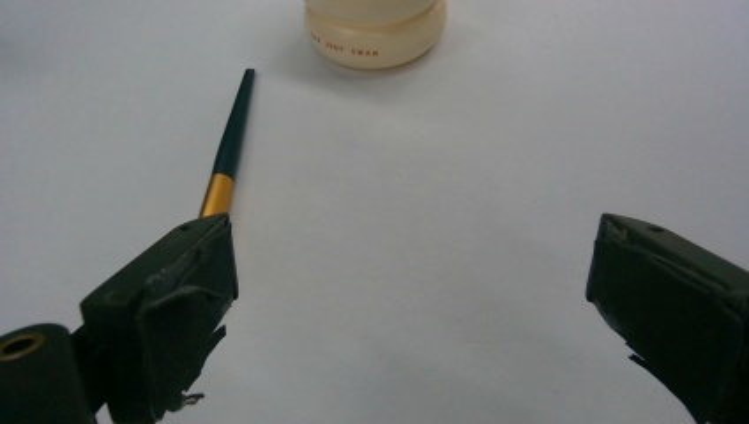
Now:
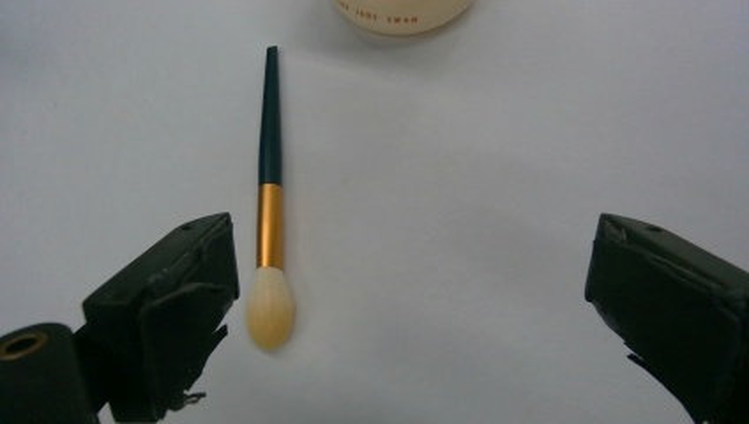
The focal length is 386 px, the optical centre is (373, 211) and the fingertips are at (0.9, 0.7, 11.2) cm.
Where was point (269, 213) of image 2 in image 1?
[215, 201]
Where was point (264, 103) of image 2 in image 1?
[232, 111]
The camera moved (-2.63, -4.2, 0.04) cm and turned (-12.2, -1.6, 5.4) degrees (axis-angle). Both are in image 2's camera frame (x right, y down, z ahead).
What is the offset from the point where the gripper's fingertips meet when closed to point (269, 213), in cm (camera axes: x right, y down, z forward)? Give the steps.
Match in image 1: (215, 201)
Lens distortion: small
Corrected for the turn = (215, 201) rotated by (12.2, 1.6, -5.4) degrees = (220, 133)
Disparity in y = 133 − 213 = -80 px
Pixels from centre = 133 − 211 = -78 px
Depth = (focal length × move down − pixels from centre × move ahead) ÷ disparity = (386 × (-4.2) − (-78) × 0.04) ÷ (-80) = (-1621.2 − (-3.12)) ÷ (-80) = -1618.08 ÷ (-80) = 20.2 cm
Right of the camera = (x − centre x) × depth ÷ focal length = (269 − 373) × 20.2 ÷ 386 = -5.4 cm
Down from the camera = (y − centre y) × depth ÷ focal length = (213 − 211) × 20.2 ÷ 386 = 0.1 cm
Offset = (right, down, depth) − fingertips = (-5.4, 0.1, 20.2) − (0.9, 0.7, 11.2) = (-6.3, -0.6, 9.0) cm
Between the fingers? no
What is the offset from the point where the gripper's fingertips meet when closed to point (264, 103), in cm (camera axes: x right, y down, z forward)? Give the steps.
Match in image 1: (232, 111)
Lens distortion: small
Corrected for the turn = (232, 111) rotated by (12.2, 1.6, -5.4) degrees = (220, 33)
Disparity in y = 33 − 103 = -70 px
Pixels from centre = 33 − 211 = -178 px
Depth = (focal length × move down − pixels from centre × move ahead) ÷ disparity = (386 × (-4.2) − (-178) × 0.04) ÷ (-70) = (-1621.2 − (-7.12)) ÷ (-70) = -1614.08 ÷ (-70) = 23.1 cm
Right of the camera = (x − centre x) × depth ÷ focal length = (264 − 373) × 23.1 ÷ 386 = -6.5 cm
Down from the camera = (y − centre y) × depth ÷ focal length = (103 − 211) × 23.1 ÷ 386 = -6.5 cm
Offset = (right, down, depth) − fingertips = (-6.5, -6.5, 23.1) − (0.9, 0.7, 11.2) = (-7.4, -7.2, 11.9) cm
Between the fingers? no
